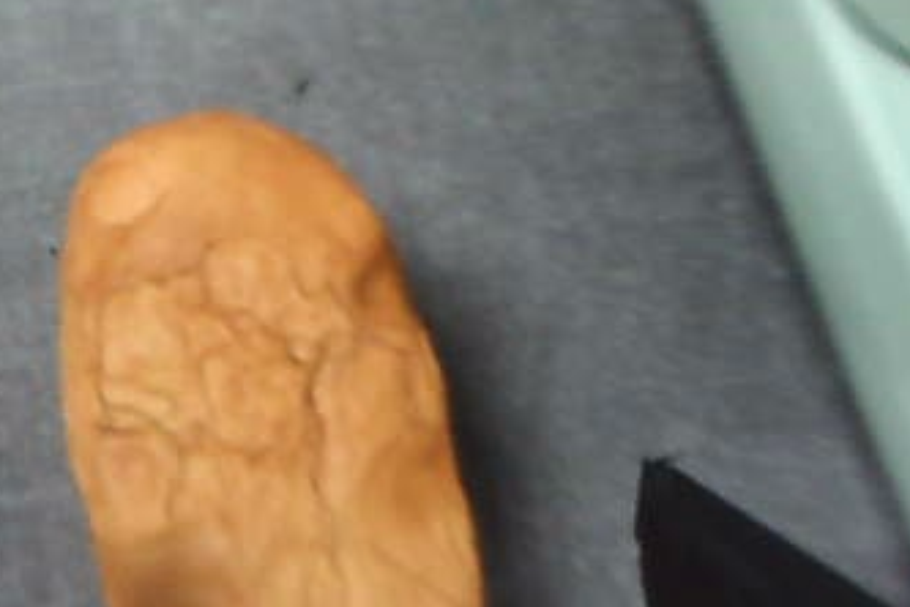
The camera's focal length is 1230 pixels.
Operator: What advance is still needed to bring the fingertips level with the potato (millimetres)?
Robot: To be level with the potato, the gripper must still advance 26 mm.
Operator: Which direction and how far sideways to align the fingertips with the potato (millimetres)?
Robot: The left-right offset of the potato with respect to the end effector is 6 mm to the left.
